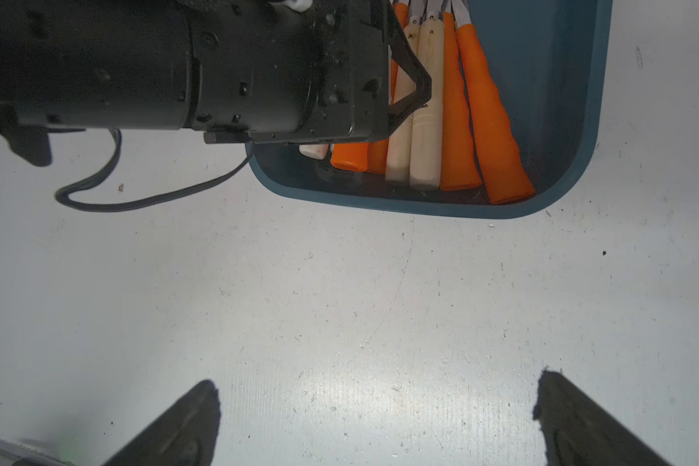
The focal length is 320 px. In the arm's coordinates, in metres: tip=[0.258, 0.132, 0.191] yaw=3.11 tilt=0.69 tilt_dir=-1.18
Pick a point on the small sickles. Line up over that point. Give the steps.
Small sickles: pixel (444, 104)
Where the gripper would land: (421, 307)
Gap right in the picture ≈ 0.025 m
Gap up in the picture ≈ 0.153 m
Picture right, in the arm's axes = (cos(yaw), sin(yaw)) = (cos(3.11), sin(3.11)) = (-1.000, 0.032)
Picture up, in the arm's axes = (-sin(yaw), cos(yaw)) = (-0.032, -1.000)
Move = gap right × picture right + gap up × picture up = 0.025 × (-1.000, 0.032) + 0.153 × (-0.032, -1.000) = (-0.030, -0.152) m
Goal = tip + move = (0.258, 0.132) + (-0.030, -0.152) = (0.228, -0.020) m
Distance to move = √((-0.030)² + (-0.152)²) = 0.155 m
Lined up before moving (within 0.02 m)? 0.155 ≥ 0.02, so no
